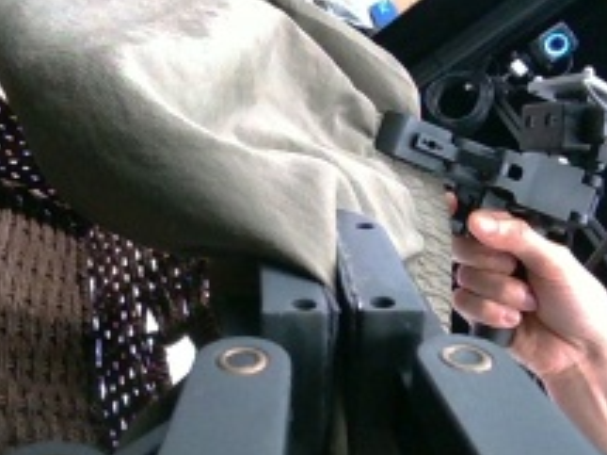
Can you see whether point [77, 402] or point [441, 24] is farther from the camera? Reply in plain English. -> Between point [77, 402] and point [441, 24], the one lying at greater depth is point [441, 24].
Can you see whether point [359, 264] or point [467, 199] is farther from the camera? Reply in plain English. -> Between point [359, 264] and point [467, 199], the one lying at greater depth is point [467, 199].
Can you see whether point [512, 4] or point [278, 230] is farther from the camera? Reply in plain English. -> Between point [512, 4] and point [278, 230], the one lying at greater depth is point [512, 4].
